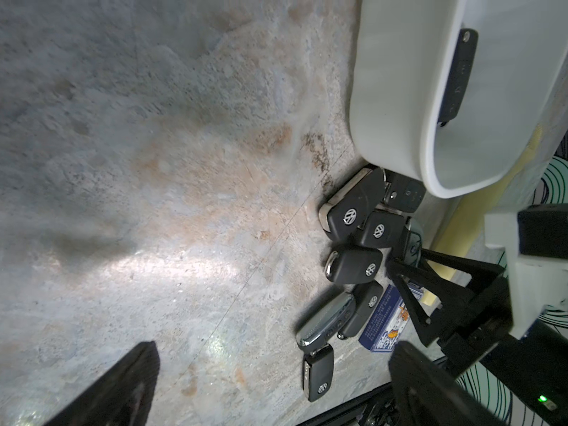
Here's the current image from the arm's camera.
Out of point (25, 39) and point (268, 80), closest to the camera is point (25, 39).
Out of point (37, 272) and point (294, 340), closest to the camera is point (37, 272).
Out of point (505, 359) and point (309, 29), closest to the camera is point (309, 29).
In camera coordinates, point (231, 27) has a depth of 11.4cm.
The real-world distance between point (231, 27) and point (25, 39) is approximately 7.8cm.
